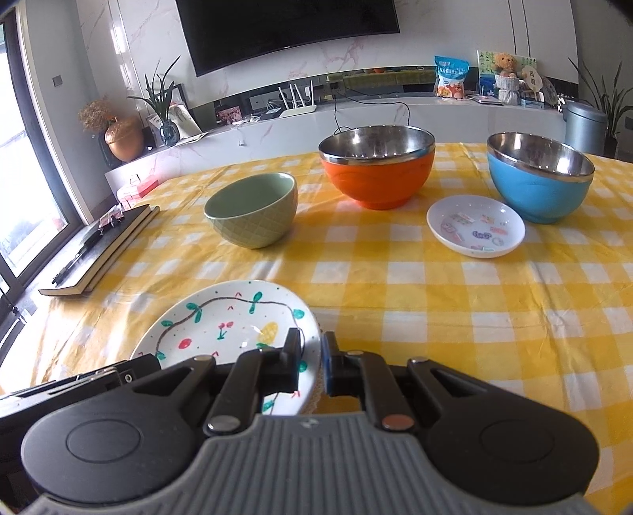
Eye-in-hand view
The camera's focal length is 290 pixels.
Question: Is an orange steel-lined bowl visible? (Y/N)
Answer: Y

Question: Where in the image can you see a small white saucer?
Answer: (477,226)

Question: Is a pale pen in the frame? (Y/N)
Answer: N

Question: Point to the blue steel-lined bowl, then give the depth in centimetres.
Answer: (540,176), 19 cm

